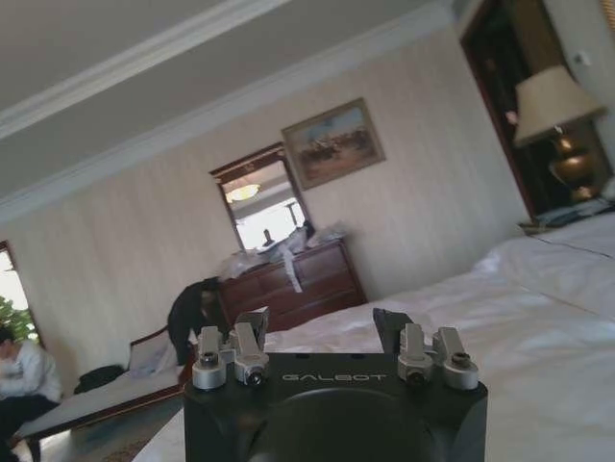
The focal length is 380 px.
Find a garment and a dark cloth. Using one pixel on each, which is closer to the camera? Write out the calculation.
Garment: pixel (29, 375), depth ≈ 319.3 cm
Dark cloth: pixel (106, 374), depth ≈ 362.6 cm
Comparison: 319.3 < 362.6
Answer: garment
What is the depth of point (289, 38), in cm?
301.0
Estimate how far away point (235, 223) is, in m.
3.584
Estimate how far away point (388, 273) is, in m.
3.469
